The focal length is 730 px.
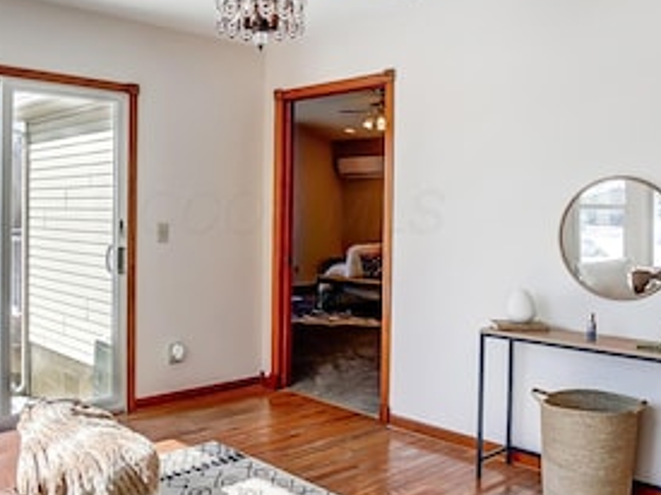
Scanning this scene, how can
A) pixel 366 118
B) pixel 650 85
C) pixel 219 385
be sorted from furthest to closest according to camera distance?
pixel 366 118 > pixel 219 385 > pixel 650 85

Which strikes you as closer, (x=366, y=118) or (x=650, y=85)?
(x=650, y=85)

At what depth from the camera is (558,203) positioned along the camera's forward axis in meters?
3.82

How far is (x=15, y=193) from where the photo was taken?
4.20 m

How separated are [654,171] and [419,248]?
4.68 feet

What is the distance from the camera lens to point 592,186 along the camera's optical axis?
12.1 feet

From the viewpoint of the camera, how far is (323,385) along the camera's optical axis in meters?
5.51

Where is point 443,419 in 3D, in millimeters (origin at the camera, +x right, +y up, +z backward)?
(646, -990, -4370)

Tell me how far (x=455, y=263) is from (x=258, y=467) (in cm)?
158

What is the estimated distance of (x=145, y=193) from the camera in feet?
15.6

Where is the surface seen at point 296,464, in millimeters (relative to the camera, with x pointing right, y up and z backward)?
(-183, -1115, -3848)

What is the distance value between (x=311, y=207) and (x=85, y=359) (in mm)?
5407

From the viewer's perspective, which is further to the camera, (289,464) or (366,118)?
(366,118)

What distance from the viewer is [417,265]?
4489mm

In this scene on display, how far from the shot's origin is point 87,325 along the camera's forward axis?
464 cm

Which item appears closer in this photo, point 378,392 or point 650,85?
point 650,85

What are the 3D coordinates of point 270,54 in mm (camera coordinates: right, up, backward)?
(-457, 1449, -5391)

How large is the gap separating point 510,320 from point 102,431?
2147mm

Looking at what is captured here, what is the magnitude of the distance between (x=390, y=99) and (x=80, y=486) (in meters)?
3.00

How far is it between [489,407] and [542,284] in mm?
757

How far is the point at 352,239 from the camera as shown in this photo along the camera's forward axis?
1025cm

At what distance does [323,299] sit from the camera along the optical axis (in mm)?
8526

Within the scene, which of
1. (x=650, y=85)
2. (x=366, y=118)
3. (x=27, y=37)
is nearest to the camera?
(x=650, y=85)
